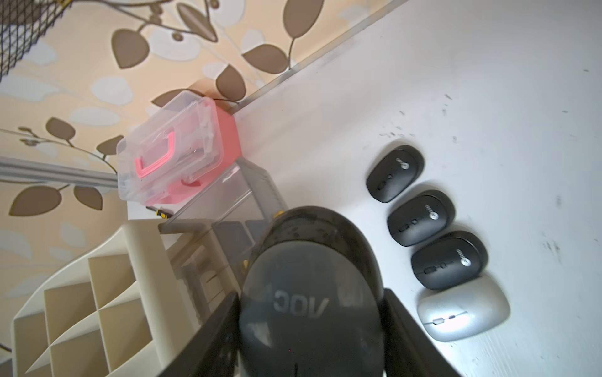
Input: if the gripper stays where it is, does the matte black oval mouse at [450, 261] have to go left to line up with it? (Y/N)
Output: Y
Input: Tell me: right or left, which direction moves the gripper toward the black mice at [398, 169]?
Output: right
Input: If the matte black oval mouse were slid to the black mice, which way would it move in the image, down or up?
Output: up
